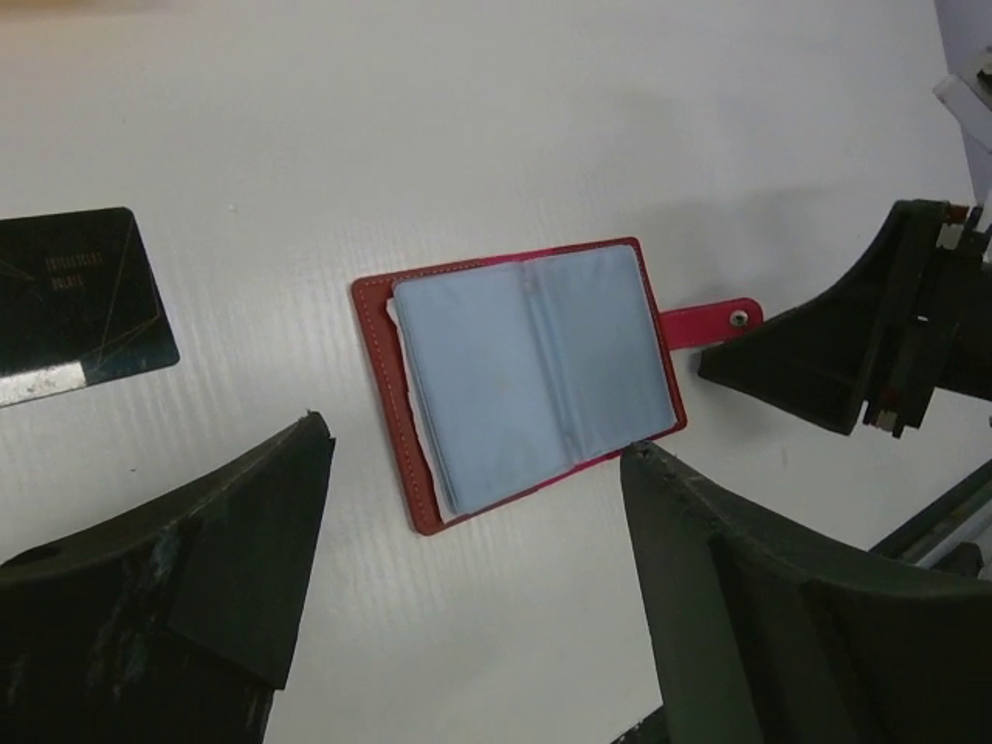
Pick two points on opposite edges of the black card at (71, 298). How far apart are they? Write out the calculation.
Actual span ≈ 5.4 cm
Edges: (52, 214), (91, 385)
Apparent span = sqrt((91 - 52)^2 + (385 - 214)^2) = 175 px
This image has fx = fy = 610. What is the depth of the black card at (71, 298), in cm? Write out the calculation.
Distance from the camera = focal length * actual span / apparent span = 610 * 5.4 / 175 = 18.8 cm
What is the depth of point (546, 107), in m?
0.30
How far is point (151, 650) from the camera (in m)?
0.07
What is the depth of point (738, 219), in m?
0.37
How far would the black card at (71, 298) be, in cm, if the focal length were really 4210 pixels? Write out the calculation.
Distance from the camera = focal length * actual span / apparent span = 4210 * 5.4 / 175 = 129.9 cm
